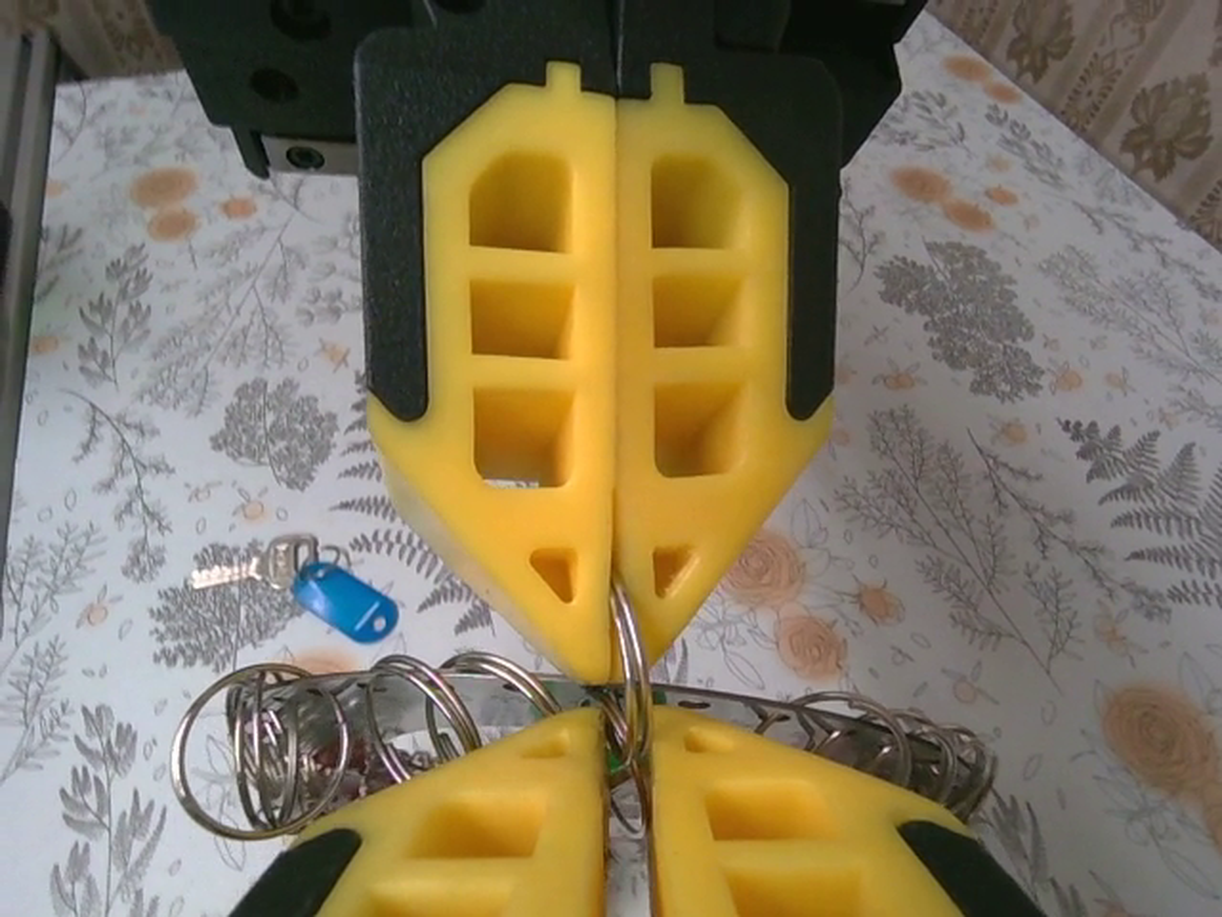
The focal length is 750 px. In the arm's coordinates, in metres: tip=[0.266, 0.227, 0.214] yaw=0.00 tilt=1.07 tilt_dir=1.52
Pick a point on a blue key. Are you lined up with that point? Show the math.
Blue key: pixel (363, 612)
Spot straight below the gripper: (577, 904)
Error right in the picture ≈ -0.090 m
Error up in the picture ≈ 0.105 m
Picture right, in the arm's axes = (cos(yaw), sin(yaw)) = (cos(0.00), sin(0.00)) = (1.000, 0.000)
Picture up, in the arm's axes = (-sin(yaw), cos(yaw)) = (0.000, 1.000)
Move = error right · picture right + error up · picture up = -0.090 · (1.000, 0.000) + 0.105 · (0.000, 1.000) = (-0.090, 0.105) m
Target = tip + move = (0.266, 0.227) + (-0.090, 0.105) = (0.176, 0.332) m
Distance to move = √((-0.090)² + 0.105²) = 0.138 m
Lined up (within 0.02 m)? 0.138 ≥ 0.02, so no
